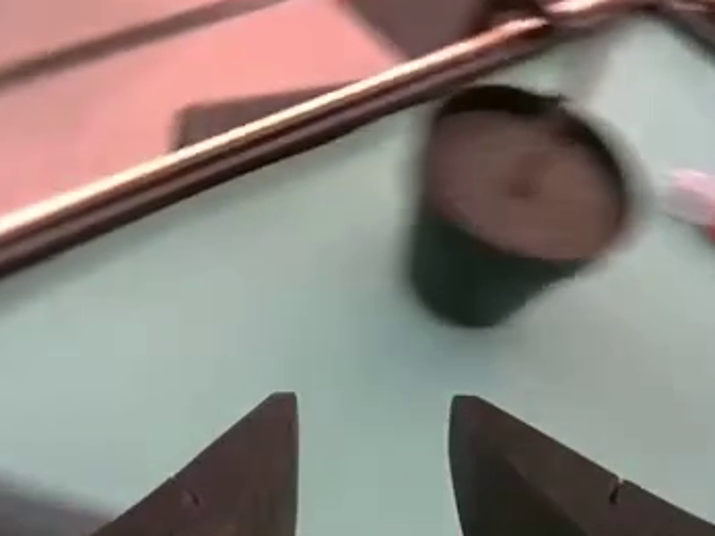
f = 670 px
> Estimate how far from the lens pixel <503, 291> is. Roughly is fine.
35 cm.
> whats closer to the camera pixel <448, 188> or pixel <666, 355>
Pixel <448, 188>.
> Pixel <625, 258> closer than 23 cm to the lens?
No.
> Less than 10 cm from the camera: is that where pixel <565, 462> is?
Yes.
